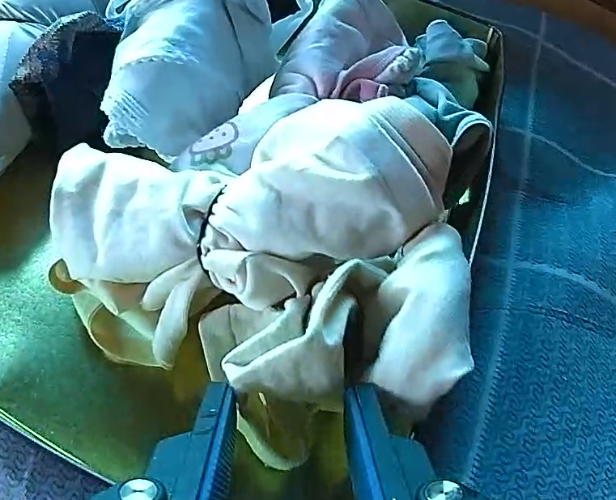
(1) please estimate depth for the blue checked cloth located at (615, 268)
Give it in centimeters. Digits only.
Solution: 21.9
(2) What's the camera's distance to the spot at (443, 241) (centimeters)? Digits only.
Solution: 12.6
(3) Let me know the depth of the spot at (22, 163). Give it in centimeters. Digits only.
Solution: 22.9
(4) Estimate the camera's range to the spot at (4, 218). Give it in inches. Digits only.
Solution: 8.2
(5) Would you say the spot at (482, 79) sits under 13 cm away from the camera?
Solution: no
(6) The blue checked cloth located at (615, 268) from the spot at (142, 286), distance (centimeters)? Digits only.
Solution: 21.9
